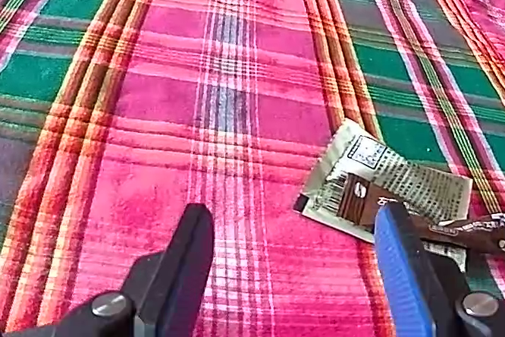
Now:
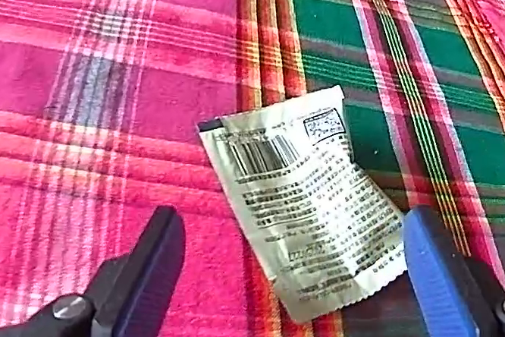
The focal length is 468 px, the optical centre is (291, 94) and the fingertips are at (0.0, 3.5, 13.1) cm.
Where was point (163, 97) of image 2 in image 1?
[276, 113]
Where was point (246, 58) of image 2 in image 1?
[328, 89]
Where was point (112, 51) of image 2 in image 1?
[233, 83]
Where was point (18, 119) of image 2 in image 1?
[173, 126]
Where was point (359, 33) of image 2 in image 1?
[405, 71]
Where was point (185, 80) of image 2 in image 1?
[288, 102]
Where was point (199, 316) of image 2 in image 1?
[324, 249]
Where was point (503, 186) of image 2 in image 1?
out of view
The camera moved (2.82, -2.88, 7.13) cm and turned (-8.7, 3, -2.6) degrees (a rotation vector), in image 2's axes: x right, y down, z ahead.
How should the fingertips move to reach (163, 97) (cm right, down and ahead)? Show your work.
Match in image 1: (276, 113)
Lens distortion: small
Without the rotation = (276, 113) rotated by (8.7, -3, 2.6) degrees = (252, 40)
Disparity in x = 252 - 163 = 89 px
Pixels from centre = 252 - 291 = -39 px
Depth = (focal length * move right - pixels from centre * move ahead) / disparity = (468 * 2.82 - (-39) * 7.13) / 89 = (1319.76 - (-278.07)) / 89 = 1597.83 / 89 = 18.0 cm
Right of the camera ~ -5.1 cm
Down from the camera ~ 0.1 cm
From the fingertips = (right, down, depth) - fingertips = (-5.1, 0.1, 18.0) - (0.0, 3.5, 13.1) = (-5.1, -3.4, 4.9) cm
If I closed now, would that point be between the fingertips? no
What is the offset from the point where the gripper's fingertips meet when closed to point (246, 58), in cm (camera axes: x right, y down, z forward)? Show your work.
Match in image 1: (328, 89)
Lens distortion: small
Without the rotation = (328, 89) rotated by (8.7, -3, 2.6) degrees = (306, 19)
Disparity in x = 306 - 246 = 60 px
Pixels from centre = 306 - 291 = 15 px
Depth = (focal length * move right - pixels from centre * move ahead) / disparity = (468 * 2.82 - 15 * 7.13) / 60 = (1319.76 - 106.95) / 60 = 1212.81 / 60 = 20.2 cm
Right of the camera = (x - centre x) * depth / focal length = (246 - 291) * 20.2 / 468 = -1.9 cm
Down from the camera = (y - centre y) * depth / focal length = (58 - 94) * 20.2 / 468 = -1.6 cm
From the fingertips = (right, down, depth) - fingertips = (-1.9, -1.6, 20.2) - (0.0, 3.5, 13.1) = (-1.9, -5.1, 7.1) cm
If I closed now, would that point be between the fingertips? no
